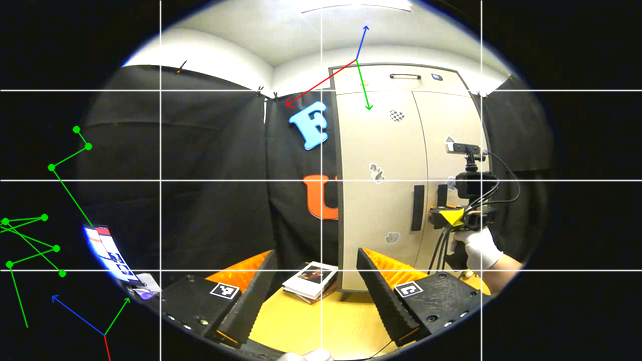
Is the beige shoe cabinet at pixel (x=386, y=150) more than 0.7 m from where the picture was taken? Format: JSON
{"value": false}
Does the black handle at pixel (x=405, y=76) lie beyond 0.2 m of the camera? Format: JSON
{"value": true}
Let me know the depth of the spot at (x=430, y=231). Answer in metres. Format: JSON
{"value_m": 0.386}
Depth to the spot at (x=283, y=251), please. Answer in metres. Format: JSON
{"value_m": 1.027}
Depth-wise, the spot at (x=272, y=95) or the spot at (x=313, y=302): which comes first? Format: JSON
{"value": "spot at (x=313, y=302)"}
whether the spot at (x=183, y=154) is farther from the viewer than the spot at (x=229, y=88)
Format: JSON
{"value": false}
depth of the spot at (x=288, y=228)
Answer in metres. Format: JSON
{"value_m": 1.006}
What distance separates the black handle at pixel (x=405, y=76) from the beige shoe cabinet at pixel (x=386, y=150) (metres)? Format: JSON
{"value_m": 0.320}
